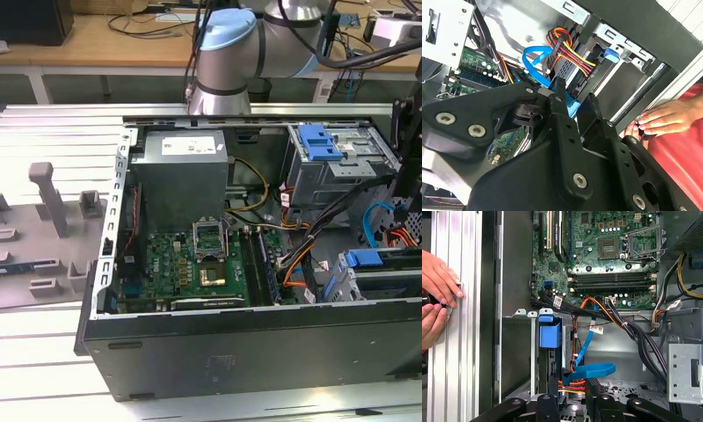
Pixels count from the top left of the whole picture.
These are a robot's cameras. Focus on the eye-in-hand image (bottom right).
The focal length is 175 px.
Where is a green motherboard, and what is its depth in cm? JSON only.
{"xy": [610, 254], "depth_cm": 33.7}
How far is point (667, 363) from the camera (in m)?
0.183
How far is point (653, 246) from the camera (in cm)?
32.1
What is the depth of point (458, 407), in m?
0.426
